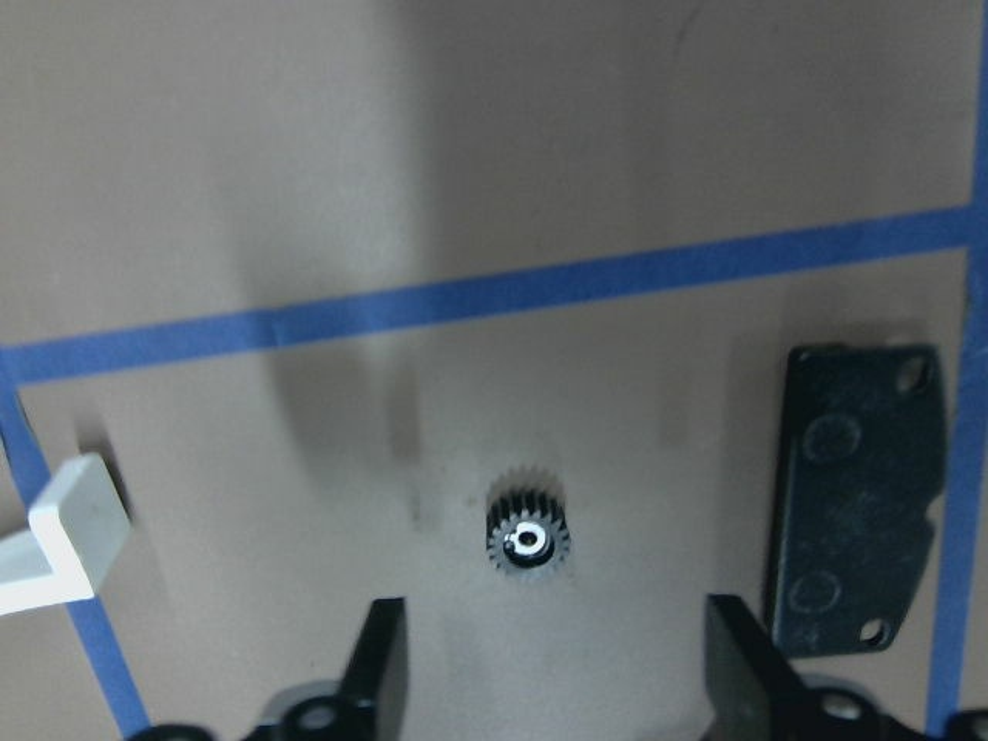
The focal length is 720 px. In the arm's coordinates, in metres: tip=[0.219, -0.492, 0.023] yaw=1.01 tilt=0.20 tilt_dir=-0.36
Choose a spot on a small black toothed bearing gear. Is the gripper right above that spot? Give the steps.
Small black toothed bearing gear: pixel (527, 517)
Spot straight below the gripper: (541, 558)
Gap right in the image ≈ -0.004 m
Gap up in the image ≈ 0.012 m
Image right, in the arm's axes = (cos(yaw), sin(yaw)) = (cos(1.01), sin(1.01)) = (0.532, 0.847)
Image up, in the arm's axes = (-sin(yaw), cos(yaw)) = (-0.847, 0.532)
Move = gap right * image right + gap up * image up = -0.004 * (0.532, 0.847) + 0.012 * (-0.847, 0.532) = (-0.012, 0.003) m
New position = tip + move = (0.219, -0.492) + (-0.012, 0.003) = (0.207, -0.489) m
Length of the move = sqrt((-0.012)^2 + 0.003^2) = 0.012 m
Lined up (within 0.02 m)? 0.012 < 0.02, so yes
